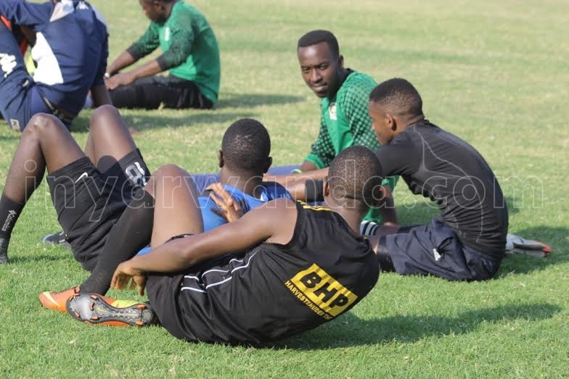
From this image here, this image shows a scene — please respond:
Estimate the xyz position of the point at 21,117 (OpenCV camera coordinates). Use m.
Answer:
(-2.87, -0.78, 18.61)

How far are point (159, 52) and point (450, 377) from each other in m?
29.2

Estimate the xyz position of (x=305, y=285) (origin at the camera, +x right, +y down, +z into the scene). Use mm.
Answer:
(104, 484, 8570)

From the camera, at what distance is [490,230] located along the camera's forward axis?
12641 mm

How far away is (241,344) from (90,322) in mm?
951

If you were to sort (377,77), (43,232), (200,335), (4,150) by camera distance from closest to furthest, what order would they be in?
(200,335) → (43,232) → (4,150) → (377,77)

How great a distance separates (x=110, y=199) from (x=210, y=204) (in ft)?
3.94

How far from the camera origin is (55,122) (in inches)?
447

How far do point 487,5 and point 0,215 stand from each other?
5610 centimetres

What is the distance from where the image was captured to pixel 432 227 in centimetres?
1287

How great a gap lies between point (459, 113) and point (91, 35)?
31.6 ft

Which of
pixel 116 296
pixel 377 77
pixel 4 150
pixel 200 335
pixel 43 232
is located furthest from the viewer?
pixel 377 77

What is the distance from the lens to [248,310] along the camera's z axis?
28.8 feet

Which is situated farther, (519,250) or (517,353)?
(519,250)

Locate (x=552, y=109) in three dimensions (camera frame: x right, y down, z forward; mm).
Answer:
(4634, -1392, 29516)

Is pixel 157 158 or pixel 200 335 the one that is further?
pixel 157 158

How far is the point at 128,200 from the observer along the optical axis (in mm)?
11406

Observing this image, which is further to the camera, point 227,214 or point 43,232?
point 43,232

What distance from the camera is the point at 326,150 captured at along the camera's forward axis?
16.1 meters

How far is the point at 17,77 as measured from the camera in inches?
729

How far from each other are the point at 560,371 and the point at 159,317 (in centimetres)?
218

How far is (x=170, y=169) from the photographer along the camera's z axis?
10219mm

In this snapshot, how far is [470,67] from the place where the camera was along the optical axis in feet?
124
